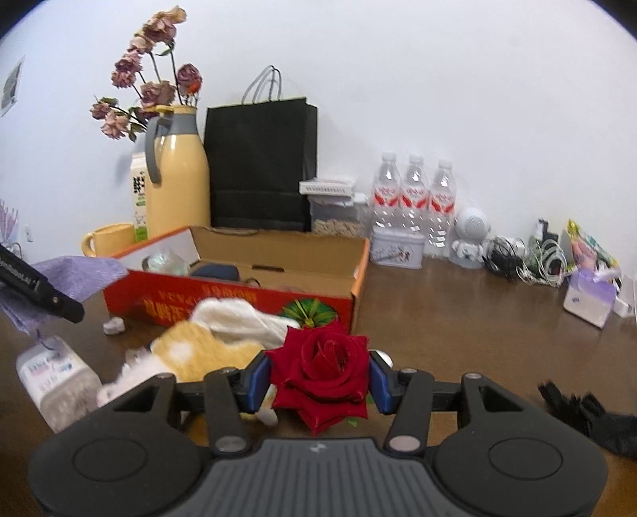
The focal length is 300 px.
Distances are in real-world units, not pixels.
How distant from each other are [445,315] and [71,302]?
1.373ft

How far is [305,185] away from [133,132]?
0.459m

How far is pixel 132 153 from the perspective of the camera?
730 millimetres

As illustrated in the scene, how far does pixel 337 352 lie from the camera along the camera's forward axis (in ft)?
0.416

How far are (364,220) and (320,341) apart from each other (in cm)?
50.5

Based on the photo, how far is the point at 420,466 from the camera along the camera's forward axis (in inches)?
1.89

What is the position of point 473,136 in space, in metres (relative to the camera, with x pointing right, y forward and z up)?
(0.355, 0.549, 0.347)

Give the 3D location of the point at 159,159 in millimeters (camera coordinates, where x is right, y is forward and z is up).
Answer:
(-296, 455, 236)

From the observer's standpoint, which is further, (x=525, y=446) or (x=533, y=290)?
(x=533, y=290)

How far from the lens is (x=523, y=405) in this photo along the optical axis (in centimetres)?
6.4

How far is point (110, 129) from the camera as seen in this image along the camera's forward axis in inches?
18.64

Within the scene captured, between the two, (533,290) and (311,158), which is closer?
(533,290)

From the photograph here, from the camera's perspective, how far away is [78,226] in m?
0.885

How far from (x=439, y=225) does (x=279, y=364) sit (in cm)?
57.6

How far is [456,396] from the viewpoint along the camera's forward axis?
0.285 ft

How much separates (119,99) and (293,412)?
1.070 meters

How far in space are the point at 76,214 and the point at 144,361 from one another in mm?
1148

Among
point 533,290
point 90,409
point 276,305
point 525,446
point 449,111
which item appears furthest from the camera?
point 449,111

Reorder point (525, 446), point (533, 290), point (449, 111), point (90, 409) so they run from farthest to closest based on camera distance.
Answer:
point (449, 111), point (533, 290), point (90, 409), point (525, 446)

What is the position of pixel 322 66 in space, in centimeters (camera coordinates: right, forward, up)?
(0.8, 55.8, 52.1)

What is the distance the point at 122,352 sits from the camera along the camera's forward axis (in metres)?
0.258

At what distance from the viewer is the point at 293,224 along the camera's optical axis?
0.596 meters

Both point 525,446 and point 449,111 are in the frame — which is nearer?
point 525,446
